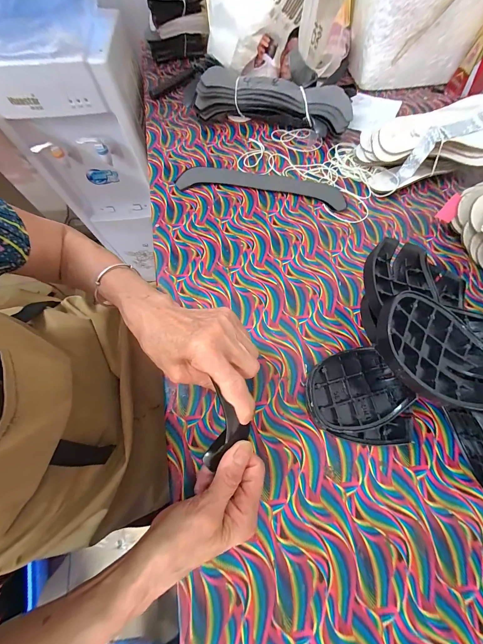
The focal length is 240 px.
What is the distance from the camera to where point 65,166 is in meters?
0.649

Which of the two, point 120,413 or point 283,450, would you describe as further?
point 120,413

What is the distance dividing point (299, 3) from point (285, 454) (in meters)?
0.738

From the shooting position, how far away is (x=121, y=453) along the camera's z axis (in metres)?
0.385

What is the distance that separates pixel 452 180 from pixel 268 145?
36.6cm

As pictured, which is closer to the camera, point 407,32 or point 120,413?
point 120,413

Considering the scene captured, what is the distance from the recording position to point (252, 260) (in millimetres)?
380

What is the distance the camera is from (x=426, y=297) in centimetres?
23.0

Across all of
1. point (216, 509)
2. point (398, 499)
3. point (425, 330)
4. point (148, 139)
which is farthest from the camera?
point (148, 139)

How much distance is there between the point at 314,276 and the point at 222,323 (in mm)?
203

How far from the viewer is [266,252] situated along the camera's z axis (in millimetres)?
384

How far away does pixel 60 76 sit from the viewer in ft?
1.543

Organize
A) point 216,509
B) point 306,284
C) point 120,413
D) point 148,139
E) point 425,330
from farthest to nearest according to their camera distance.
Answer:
point 148,139 → point 120,413 → point 306,284 → point 425,330 → point 216,509

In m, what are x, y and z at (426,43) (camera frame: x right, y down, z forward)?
(0.409, -0.613, 0.484)

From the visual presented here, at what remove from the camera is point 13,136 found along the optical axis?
57.2 centimetres

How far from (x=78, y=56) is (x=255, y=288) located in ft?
1.814

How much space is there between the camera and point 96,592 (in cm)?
21.2

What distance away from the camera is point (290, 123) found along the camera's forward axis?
1.614 ft

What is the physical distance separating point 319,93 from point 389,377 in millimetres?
568

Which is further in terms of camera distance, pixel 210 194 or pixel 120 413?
pixel 210 194

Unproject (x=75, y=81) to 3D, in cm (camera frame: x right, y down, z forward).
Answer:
(-31.8, -47.0, 47.5)

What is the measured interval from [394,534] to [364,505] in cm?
3.7

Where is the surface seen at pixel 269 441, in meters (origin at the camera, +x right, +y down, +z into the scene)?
(0.035, 0.138, 0.289)
